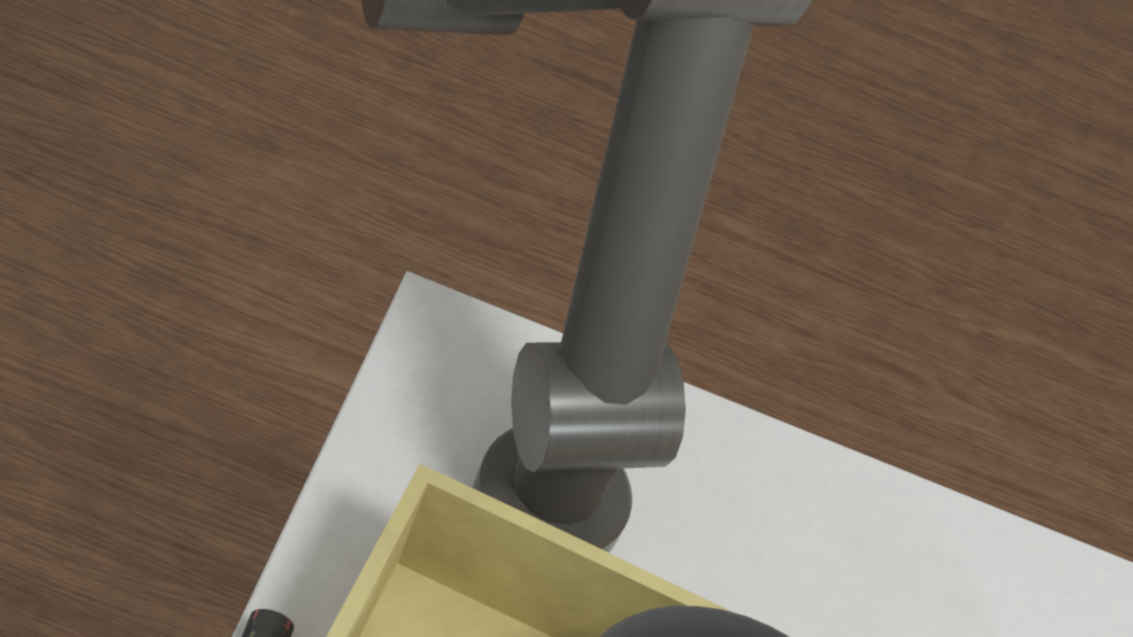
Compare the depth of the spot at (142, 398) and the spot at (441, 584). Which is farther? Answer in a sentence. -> The farther one is the spot at (142, 398).
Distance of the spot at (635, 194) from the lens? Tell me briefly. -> Maybe 1.13m.
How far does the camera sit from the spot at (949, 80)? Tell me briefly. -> Roughly 3.25m from the viewpoint.
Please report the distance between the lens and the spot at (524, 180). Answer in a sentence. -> The camera is 2.82m from the spot at (524, 180).
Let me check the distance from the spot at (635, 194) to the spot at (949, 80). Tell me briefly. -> Around 2.26m.
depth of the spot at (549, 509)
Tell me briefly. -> Close to 1.32m.
